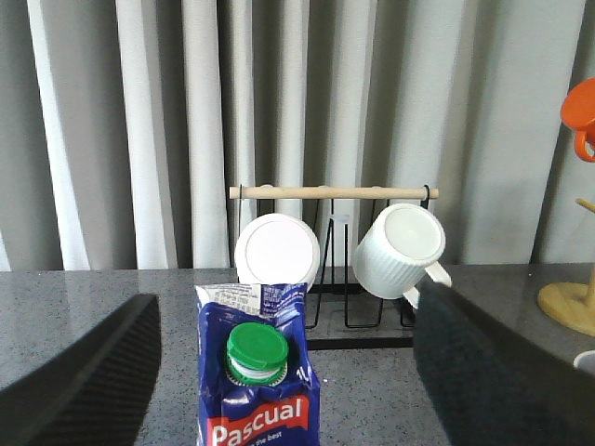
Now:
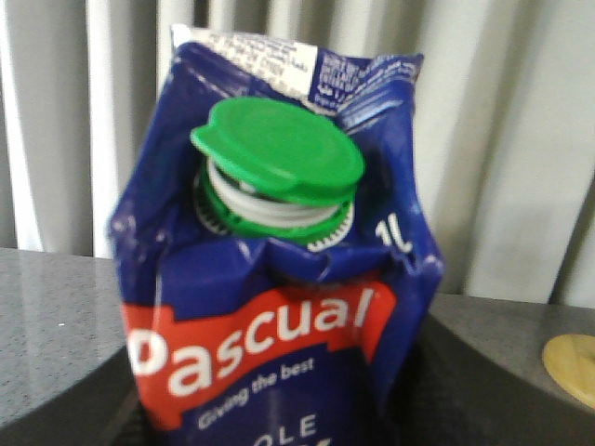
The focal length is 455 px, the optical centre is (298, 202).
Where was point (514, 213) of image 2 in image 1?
[495, 190]
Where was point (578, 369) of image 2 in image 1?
[568, 306]
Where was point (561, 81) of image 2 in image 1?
[521, 78]
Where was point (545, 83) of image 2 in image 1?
[509, 81]
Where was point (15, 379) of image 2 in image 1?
hidden
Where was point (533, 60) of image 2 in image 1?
[497, 64]
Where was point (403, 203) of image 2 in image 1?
moved
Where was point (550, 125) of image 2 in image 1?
[517, 115]
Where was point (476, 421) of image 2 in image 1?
on the gripper
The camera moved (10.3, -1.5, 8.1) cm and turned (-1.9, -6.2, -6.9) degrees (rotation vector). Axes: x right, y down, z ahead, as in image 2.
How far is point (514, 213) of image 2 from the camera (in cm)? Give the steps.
Match in image 1: (495, 190)
Lens distortion: small
Without the rotation = (495, 190) rotated by (1.9, 6.2, 6.9) degrees = (558, 202)
Shift in x = 558 - 514 = 44 px
Pixels from centre = 558 - 298 = 260 px
Depth = (focal length × move right - pixels from centre × move ahead) / shift = (455 × 10.3 - 260 × 8.1) / 44 = (4686.5 - 2106) / 44 = 2580.5 / 44 = 58.6 cm
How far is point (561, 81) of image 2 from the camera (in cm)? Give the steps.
Match in image 1: (521, 78)
Lens distortion: small
Without the rotation = (521, 78) rotated by (1.9, 6.2, 6.9) degrees = (604, 86)
Shift in x = 604 - 561 = 43 px
Pixels from centre = 604 - 298 = 306 px
Depth = (focal length × move right - pixels from centre × move ahead) / shift = (455 × 10.3 - 306 × 8.1) / 43 = (4686.5 - 2478.6) / 43 = 2207.9 / 43 = 51.3 cm
